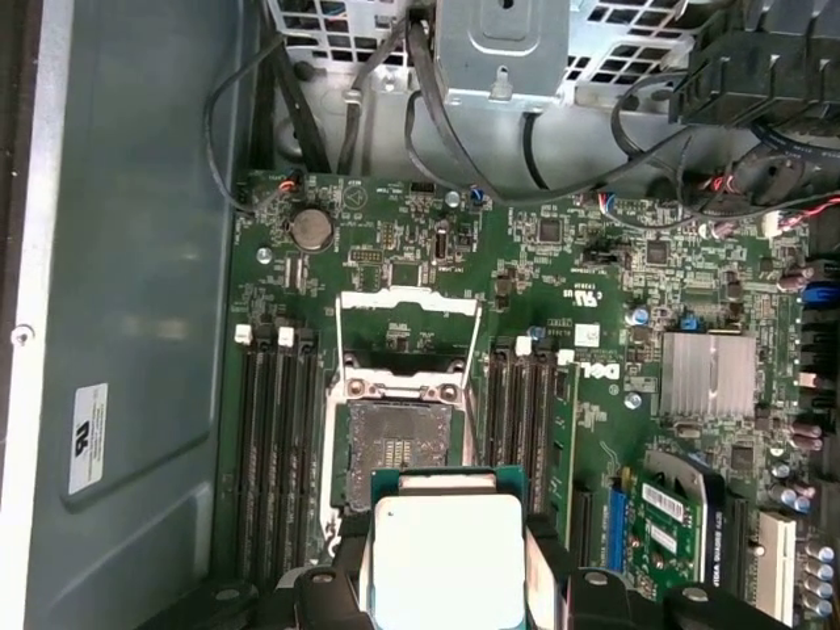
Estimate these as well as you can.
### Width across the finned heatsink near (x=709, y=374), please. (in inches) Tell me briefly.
Something like 1.8 in.

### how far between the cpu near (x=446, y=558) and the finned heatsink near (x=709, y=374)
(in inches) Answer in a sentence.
It's about 7.3 in.

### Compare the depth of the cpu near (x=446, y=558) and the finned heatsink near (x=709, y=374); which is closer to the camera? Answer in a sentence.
The cpu sits closer.

